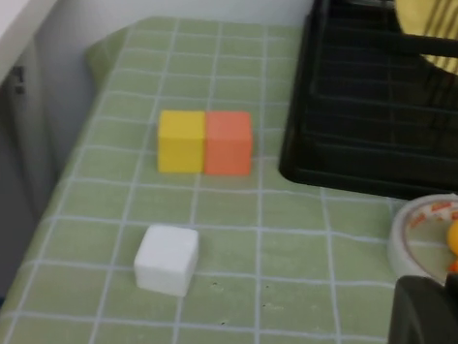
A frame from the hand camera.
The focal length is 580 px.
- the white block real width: 3.8 centimetres.
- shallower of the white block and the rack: The white block.
